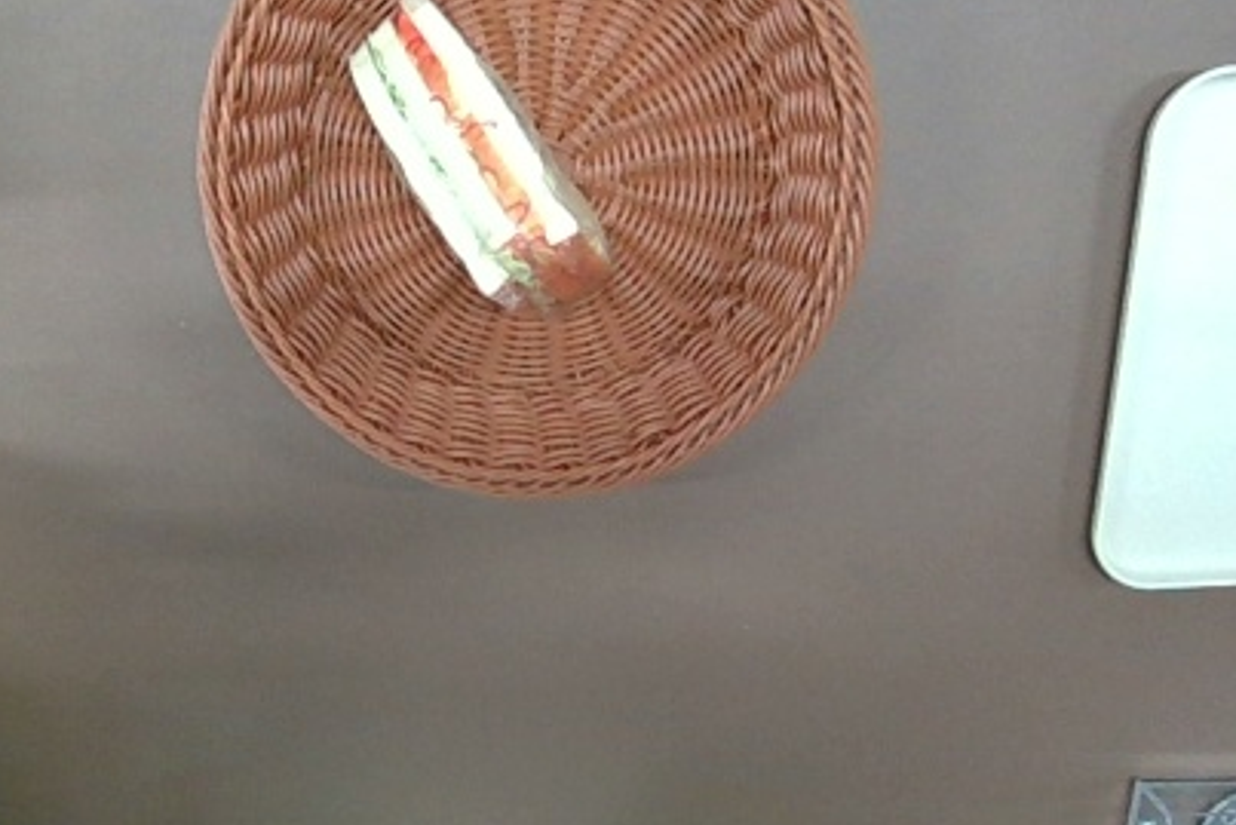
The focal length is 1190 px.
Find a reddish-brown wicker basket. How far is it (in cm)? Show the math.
Pixel: (664, 13)
Opposite edges: (200, 150), (872, 150)
Apparent size = 872 - 200 = 672 px
True size: about 28.9 cm
Depth = focal length * true size / apparent size = 1190 * 28.9 / 672 = 51.2 cm
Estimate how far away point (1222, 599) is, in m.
0.64
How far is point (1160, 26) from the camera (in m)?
0.54
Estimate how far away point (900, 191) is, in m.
0.57
